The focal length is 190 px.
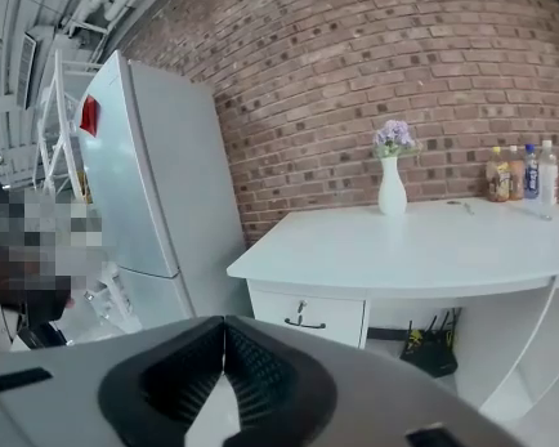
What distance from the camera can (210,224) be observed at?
82.2 cm

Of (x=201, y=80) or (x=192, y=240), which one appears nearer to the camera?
(x=192, y=240)

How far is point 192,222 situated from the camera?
28.24 inches

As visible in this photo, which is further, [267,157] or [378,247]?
[267,157]

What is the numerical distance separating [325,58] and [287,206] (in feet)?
2.365

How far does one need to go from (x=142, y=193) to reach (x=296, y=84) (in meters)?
0.820

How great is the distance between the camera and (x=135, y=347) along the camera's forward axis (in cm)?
5.1

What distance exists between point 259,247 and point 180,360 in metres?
0.568

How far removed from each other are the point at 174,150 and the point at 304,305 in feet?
2.266

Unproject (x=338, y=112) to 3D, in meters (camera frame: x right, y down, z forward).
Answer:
(0.274, -0.476, 0.811)

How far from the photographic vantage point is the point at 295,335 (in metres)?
0.085

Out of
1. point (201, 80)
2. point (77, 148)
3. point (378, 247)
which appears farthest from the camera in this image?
point (201, 80)

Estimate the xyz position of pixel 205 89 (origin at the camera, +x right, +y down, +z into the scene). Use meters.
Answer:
(-0.345, -0.701, 0.844)

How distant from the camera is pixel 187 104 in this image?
0.717m

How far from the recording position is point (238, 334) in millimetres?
85

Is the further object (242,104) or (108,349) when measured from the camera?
(242,104)

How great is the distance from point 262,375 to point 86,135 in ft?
3.412

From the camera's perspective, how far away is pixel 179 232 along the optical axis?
64.8 centimetres

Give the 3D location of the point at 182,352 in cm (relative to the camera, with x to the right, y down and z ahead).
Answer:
(-3.5, 5.1, 6.1)

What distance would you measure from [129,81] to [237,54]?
0.637 m

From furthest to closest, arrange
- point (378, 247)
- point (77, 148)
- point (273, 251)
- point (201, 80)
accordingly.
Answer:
point (201, 80)
point (77, 148)
point (273, 251)
point (378, 247)

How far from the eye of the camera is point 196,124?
769 millimetres

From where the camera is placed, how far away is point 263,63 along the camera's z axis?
0.819 meters
